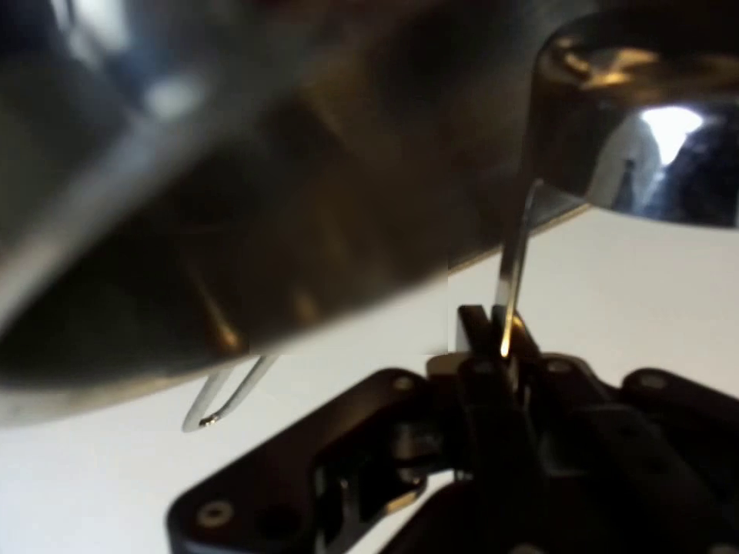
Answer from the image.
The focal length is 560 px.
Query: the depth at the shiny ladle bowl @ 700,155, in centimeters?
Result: 9.2 centimeters
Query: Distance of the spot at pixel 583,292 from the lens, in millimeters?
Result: 474 millimeters
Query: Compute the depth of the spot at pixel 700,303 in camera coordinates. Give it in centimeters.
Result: 47.1 centimeters
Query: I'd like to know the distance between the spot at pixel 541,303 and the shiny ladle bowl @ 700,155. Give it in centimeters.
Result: 39.5 centimeters
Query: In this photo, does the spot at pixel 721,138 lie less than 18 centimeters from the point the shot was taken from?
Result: yes
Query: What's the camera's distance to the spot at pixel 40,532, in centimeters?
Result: 47.2 centimeters
